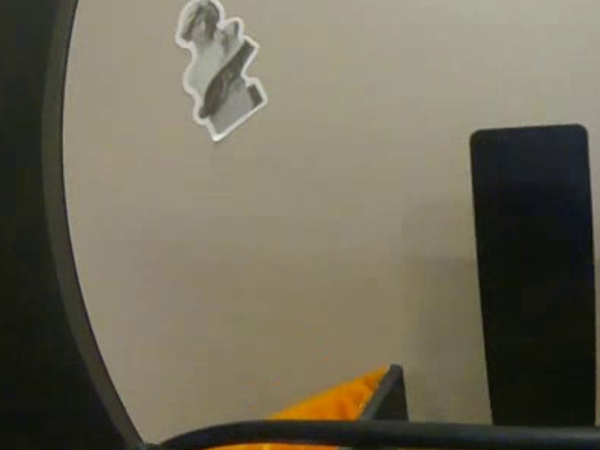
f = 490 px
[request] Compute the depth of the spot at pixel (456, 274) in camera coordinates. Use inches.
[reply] 6.0
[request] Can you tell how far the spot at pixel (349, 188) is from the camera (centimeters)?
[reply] 16.4
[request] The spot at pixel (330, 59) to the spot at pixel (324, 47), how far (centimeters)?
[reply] 0.6
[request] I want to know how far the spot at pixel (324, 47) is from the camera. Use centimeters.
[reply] 16.0
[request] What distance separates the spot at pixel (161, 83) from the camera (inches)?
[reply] 7.7
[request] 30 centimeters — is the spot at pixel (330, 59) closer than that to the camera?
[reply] Yes.
